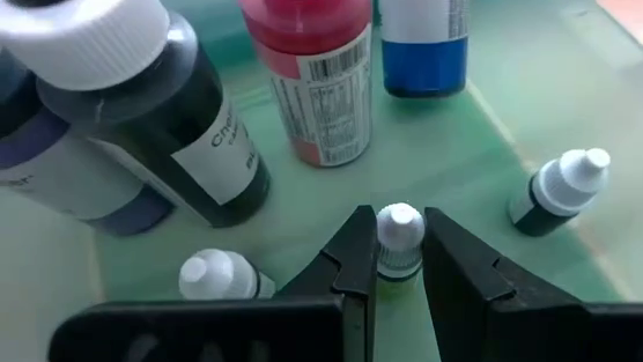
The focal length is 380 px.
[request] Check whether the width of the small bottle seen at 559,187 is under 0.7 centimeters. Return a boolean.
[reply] false
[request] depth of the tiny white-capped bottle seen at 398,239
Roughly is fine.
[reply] The depth is 10 centimeters.
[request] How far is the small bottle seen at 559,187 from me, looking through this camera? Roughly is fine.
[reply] It's about 12 centimeters away.
